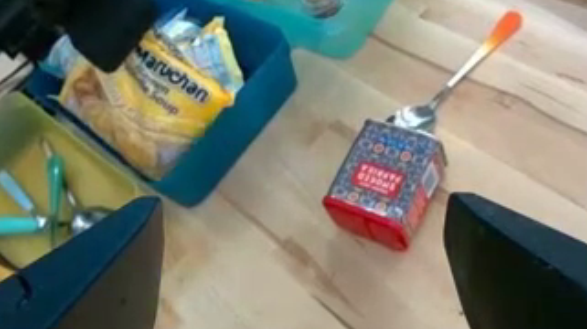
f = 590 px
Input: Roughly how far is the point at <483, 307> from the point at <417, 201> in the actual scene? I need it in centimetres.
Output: 34.9 cm
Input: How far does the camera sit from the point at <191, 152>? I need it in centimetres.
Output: 50.4 cm
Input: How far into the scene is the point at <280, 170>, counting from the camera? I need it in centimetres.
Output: 54.2 cm
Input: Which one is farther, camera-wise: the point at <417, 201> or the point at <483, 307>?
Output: The point at <417, 201>
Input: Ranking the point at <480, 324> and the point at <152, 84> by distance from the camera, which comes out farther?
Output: The point at <152, 84>
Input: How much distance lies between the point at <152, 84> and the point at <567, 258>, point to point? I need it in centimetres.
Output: 46.7 cm
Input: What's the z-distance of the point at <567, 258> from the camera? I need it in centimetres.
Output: 8.4 cm
